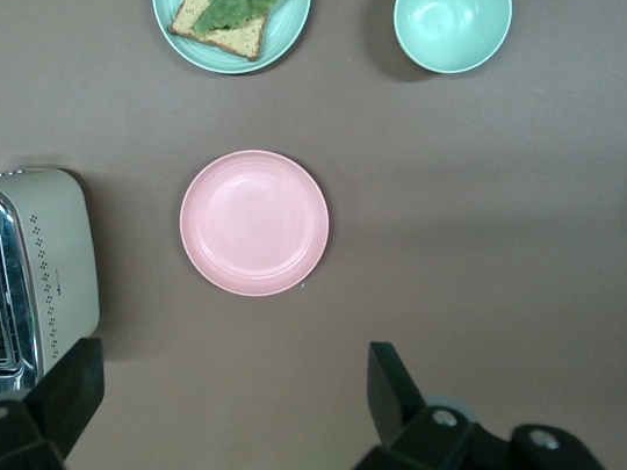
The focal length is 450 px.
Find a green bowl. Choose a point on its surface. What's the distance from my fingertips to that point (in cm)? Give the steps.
Where the fingertips would meet: at (236, 366), depth ≈ 16.4 cm
Green bowl: at (453, 2), depth ≈ 55.2 cm
Ahead = object depth - fingertip depth = 55.2 - 16.4 = 38.8 cm
Right of the fingertips ≈ 24.3 cm
Down from the fingertips ≈ -30.2 cm
Distance = sqrt(ahead^2 + right^2 + down^2) = sqrt(38.8^2 + 24.3^2 + (-30.2)^2) = 54.8 cm
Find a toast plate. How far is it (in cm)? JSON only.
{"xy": [288, 17], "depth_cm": 56.8}
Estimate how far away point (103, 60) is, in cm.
59.6
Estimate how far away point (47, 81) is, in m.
0.60
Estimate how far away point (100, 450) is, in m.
0.68
